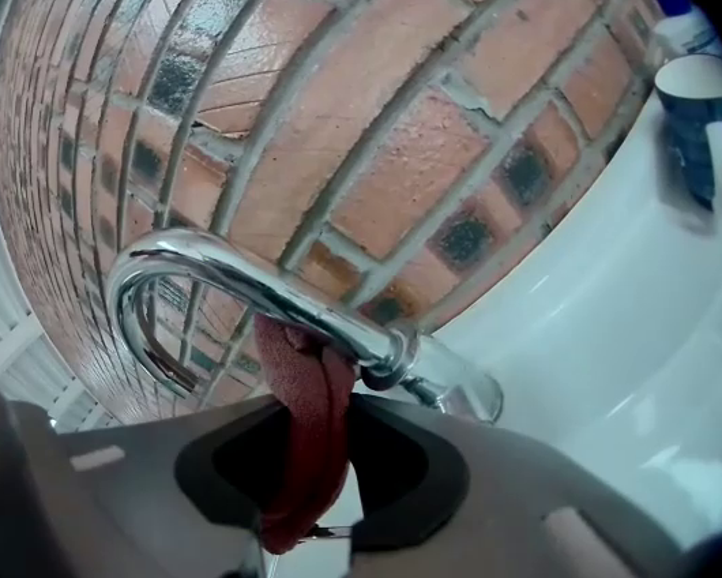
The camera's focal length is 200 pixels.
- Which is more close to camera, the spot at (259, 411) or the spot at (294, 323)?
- the spot at (259, 411)
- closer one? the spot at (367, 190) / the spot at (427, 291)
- the spot at (367, 190)
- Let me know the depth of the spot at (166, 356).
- approx. 10.7 cm
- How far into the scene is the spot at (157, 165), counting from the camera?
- approx. 10.4 cm
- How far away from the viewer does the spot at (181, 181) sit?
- approx. 11.4 cm
